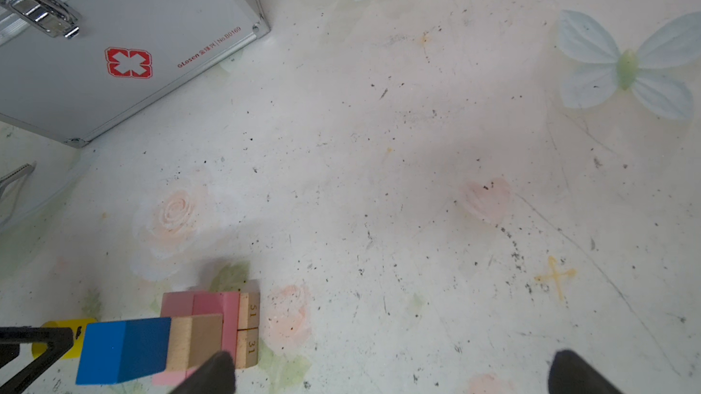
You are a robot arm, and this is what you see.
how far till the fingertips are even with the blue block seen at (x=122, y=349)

6.0 centimeters.

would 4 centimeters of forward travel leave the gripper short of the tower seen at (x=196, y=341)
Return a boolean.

True

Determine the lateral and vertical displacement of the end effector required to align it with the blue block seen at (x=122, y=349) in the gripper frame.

Left: 14.6 centimeters, down: 6.6 centimeters.

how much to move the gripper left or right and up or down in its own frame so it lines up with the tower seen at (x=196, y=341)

Left: 12.4 centimeters, down: 8.8 centimeters.

